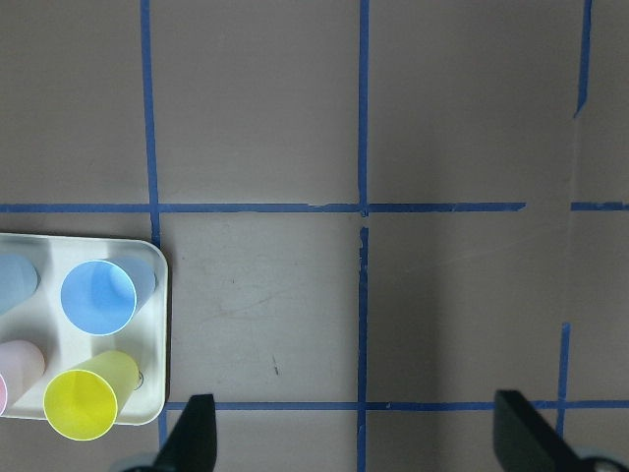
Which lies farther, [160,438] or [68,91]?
[160,438]

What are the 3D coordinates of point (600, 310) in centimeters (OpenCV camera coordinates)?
(33.4, 8.5, 53.5)

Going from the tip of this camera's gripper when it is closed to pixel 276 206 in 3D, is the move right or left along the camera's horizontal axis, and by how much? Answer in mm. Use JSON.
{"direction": "left", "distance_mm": 59}

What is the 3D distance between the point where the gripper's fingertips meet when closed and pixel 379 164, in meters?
0.385

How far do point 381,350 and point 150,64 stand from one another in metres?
0.418

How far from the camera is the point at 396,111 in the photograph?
507 millimetres

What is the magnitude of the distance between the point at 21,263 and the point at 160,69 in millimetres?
265

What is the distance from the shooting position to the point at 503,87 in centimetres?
50.4

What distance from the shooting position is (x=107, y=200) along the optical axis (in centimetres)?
52.0

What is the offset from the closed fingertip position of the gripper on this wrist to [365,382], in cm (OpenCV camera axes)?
(4.5, 11.5, 38.5)

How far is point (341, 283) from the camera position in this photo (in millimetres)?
531

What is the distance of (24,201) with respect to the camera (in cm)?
52.0

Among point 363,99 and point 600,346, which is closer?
point 363,99

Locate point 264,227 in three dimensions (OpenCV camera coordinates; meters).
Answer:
(-0.060, -0.012, 0.523)

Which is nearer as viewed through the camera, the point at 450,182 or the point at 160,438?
the point at 450,182

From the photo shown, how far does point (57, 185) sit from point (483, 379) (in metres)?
0.545

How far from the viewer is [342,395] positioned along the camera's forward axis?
0.548 metres

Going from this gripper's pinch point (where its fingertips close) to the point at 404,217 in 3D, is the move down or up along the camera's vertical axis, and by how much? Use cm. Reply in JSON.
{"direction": "up", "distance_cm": 8.0}

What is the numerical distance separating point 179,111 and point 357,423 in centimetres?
42.0

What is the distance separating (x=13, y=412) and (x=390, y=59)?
606 millimetres

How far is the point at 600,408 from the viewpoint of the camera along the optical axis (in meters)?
0.549

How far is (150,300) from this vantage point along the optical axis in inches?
20.84

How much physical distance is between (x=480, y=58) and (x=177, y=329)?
1.515 feet

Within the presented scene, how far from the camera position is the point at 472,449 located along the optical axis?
1.824 feet

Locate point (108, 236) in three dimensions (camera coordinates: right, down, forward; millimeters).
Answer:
(-240, -1, 525)
